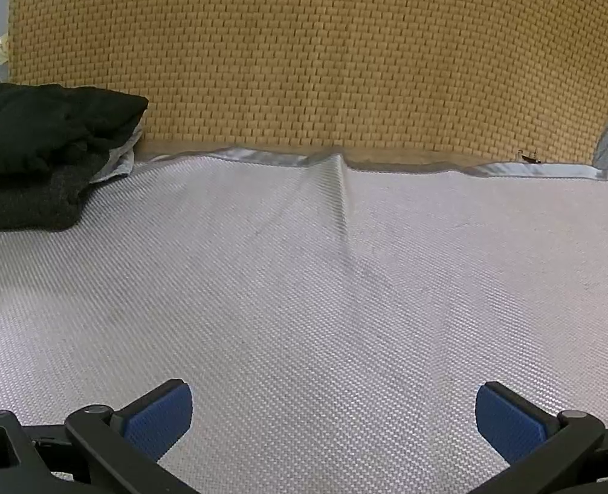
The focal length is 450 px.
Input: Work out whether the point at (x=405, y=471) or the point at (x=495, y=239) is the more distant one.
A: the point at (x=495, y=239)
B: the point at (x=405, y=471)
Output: A
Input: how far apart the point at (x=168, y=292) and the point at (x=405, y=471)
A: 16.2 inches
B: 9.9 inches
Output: B
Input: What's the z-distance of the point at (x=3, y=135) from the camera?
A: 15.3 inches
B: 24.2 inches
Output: A
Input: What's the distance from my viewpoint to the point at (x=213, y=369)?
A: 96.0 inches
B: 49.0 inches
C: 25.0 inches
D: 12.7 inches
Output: D
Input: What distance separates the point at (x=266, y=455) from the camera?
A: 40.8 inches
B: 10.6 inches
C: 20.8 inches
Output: B
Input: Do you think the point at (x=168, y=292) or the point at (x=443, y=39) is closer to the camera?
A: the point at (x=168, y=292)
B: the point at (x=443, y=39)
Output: A
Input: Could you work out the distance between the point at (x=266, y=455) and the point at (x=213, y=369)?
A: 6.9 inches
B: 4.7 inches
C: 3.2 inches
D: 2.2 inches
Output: C
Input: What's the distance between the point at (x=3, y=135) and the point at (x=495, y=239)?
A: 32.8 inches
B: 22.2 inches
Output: B
